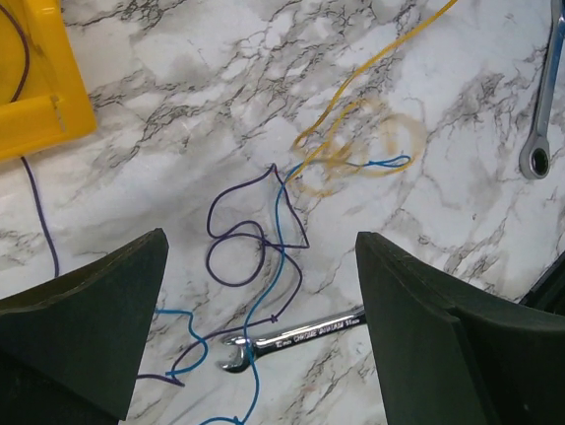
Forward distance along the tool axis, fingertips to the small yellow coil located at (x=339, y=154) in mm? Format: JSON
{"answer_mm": 136}

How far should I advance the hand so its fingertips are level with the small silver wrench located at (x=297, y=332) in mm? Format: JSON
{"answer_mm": 19}

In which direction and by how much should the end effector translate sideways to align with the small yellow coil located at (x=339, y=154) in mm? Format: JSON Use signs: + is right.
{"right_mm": 52}

